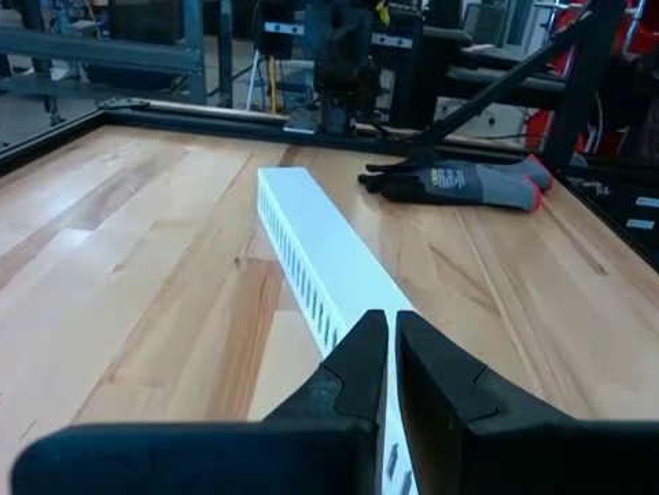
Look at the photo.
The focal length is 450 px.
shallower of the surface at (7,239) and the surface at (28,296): The surface at (28,296)
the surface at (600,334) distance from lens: 0.350 metres
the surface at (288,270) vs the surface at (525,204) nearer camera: The surface at (288,270)
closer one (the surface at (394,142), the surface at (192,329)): The surface at (192,329)
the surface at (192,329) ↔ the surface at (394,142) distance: 0.489 metres
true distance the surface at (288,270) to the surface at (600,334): 0.261 metres
